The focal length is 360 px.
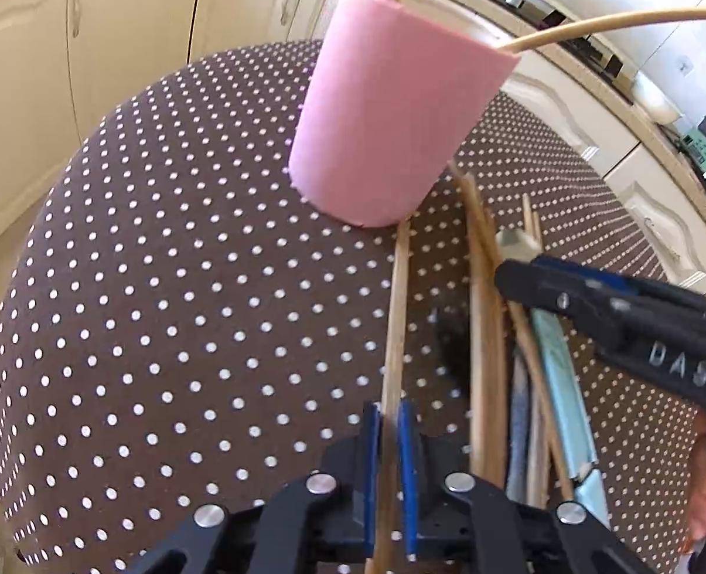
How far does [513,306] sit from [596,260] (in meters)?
0.153

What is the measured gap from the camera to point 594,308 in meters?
0.106

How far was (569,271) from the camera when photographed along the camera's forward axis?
143 mm

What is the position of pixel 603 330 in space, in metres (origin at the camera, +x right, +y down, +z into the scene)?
(0.079, 0.012, 0.094)

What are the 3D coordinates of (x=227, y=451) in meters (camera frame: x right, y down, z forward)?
(-0.045, 0.056, 0.110)

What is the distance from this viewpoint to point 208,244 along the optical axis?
15.0cm

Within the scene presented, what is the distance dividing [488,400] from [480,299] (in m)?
0.051

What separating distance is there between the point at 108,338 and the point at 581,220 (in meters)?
0.353

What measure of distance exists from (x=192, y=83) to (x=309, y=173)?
5.30 inches

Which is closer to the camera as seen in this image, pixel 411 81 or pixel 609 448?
pixel 411 81

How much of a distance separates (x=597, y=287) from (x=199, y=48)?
4.179 ft

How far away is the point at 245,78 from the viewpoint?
22.7 cm

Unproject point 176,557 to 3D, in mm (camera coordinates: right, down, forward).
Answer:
(-35, 49, 48)

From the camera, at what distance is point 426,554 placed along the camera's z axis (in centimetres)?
5.7

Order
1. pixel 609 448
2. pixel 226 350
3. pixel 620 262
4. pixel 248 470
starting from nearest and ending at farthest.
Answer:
pixel 248 470 < pixel 226 350 < pixel 609 448 < pixel 620 262

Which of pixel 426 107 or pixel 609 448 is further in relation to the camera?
pixel 609 448

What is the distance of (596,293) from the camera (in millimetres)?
110

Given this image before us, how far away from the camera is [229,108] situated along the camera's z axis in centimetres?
20.4

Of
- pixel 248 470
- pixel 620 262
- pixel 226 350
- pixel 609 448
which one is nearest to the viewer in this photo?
pixel 248 470

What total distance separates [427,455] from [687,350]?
0.272 feet

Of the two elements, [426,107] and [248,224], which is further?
[248,224]

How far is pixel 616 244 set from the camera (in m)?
0.288

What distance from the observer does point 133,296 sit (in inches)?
5.03
